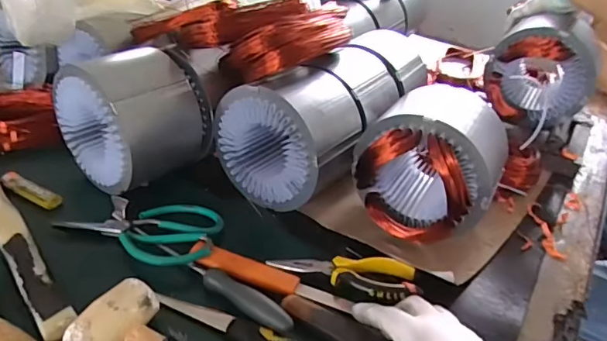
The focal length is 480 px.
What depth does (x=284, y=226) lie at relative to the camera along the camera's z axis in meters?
0.59

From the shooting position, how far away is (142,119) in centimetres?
58.9

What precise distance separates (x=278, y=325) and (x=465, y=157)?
25.7cm

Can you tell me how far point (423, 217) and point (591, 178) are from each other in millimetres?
354

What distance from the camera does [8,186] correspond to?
0.58 meters

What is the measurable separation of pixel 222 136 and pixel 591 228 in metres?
0.50

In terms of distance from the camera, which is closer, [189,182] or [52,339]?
[52,339]

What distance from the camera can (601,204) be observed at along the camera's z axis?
26.95 inches

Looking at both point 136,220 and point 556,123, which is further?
point 556,123

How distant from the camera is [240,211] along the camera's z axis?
60.2cm

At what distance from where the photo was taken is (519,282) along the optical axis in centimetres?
53.5

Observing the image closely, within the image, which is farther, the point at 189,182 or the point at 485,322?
the point at 189,182

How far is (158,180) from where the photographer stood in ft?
2.07

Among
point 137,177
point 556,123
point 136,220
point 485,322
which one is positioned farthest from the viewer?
point 556,123

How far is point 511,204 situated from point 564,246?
8.5cm

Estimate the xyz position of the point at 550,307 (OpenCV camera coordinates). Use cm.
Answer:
(26.4, 14.6, 51.0)

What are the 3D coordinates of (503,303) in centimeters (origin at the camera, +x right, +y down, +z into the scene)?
(21.0, 13.9, 50.2)

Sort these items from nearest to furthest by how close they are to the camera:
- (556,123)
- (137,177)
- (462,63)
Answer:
1. (137,177)
2. (556,123)
3. (462,63)

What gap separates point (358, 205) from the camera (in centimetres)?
60.1

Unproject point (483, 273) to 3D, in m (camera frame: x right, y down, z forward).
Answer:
(0.203, 0.116, 0.539)

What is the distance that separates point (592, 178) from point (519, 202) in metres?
0.17

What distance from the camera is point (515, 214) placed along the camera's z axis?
646mm

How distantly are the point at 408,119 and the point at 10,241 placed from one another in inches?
16.93
